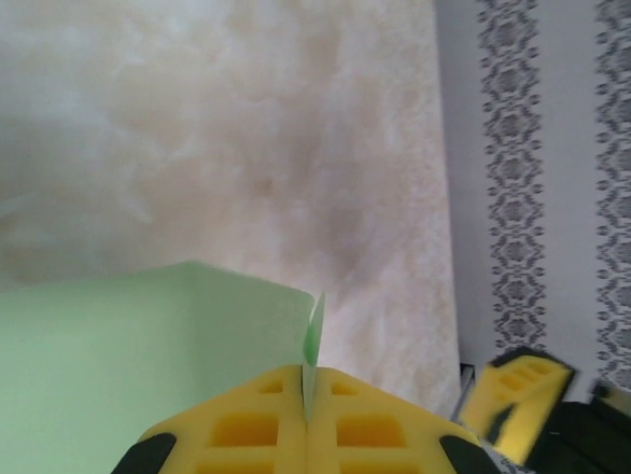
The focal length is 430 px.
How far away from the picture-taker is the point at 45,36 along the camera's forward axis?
0.139 metres

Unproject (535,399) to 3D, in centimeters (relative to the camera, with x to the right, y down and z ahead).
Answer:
(10.8, 7.9, 20.8)

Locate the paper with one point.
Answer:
(96,350)

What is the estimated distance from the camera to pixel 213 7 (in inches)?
8.06

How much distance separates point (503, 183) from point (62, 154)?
58.6cm

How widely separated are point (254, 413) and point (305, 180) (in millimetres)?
213

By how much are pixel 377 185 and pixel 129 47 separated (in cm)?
24.5

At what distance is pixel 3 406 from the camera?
127 millimetres

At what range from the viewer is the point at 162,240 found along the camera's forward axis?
0.179 metres

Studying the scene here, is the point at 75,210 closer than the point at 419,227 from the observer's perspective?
Yes

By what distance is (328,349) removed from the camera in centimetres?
30.0

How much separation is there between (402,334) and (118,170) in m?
0.330

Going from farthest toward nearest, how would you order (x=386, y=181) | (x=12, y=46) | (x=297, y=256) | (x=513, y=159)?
(x=513, y=159) → (x=386, y=181) → (x=297, y=256) → (x=12, y=46)

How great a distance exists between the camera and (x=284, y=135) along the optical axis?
10.03 inches

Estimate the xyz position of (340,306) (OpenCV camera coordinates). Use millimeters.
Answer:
(19, 51, 314)

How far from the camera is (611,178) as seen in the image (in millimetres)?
543

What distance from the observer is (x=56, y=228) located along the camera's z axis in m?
0.142
